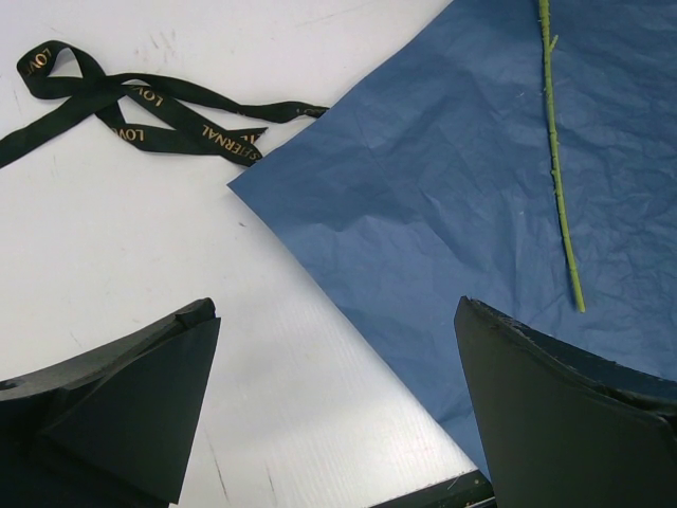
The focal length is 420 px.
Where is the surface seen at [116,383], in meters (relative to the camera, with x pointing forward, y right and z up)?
(0.082, -0.045, -0.024)

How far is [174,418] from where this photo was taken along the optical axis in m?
0.110

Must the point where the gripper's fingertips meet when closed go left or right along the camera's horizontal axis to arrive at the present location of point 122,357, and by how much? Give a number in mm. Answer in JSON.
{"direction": "left", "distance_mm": 46}

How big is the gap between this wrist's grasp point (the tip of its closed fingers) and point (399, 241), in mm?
227

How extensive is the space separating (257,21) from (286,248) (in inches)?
8.97

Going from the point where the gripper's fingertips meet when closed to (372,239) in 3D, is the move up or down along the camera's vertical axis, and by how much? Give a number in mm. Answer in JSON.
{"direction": "up", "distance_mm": 36}

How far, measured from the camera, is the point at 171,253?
0.382 meters

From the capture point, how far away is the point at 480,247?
37.3 centimetres

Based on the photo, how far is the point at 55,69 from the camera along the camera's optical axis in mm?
399

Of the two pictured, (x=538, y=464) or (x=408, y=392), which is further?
(x=408, y=392)

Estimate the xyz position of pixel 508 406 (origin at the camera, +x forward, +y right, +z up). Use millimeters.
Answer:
(104, 42, -37)

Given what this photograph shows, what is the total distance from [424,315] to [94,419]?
0.312m

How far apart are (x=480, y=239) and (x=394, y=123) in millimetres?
134

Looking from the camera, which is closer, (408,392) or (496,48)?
(408,392)

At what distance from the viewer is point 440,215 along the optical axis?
1.226 feet

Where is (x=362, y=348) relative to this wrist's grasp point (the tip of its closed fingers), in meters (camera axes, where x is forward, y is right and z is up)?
(0.220, 0.020, -0.061)

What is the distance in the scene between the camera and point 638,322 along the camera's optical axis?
0.368 meters

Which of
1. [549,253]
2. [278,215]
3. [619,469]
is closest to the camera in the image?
[619,469]

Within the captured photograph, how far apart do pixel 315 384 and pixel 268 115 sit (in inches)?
9.95

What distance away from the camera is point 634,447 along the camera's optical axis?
0.060m

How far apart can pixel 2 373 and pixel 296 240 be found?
0.966 ft

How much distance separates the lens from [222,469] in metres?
0.360

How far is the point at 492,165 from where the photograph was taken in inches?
15.08

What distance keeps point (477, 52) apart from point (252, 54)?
21.8cm

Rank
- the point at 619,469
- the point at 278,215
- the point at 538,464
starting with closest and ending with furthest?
1. the point at 619,469
2. the point at 538,464
3. the point at 278,215

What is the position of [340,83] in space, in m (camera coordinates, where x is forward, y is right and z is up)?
(0.398, -0.001, 0.171)

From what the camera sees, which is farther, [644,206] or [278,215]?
[644,206]
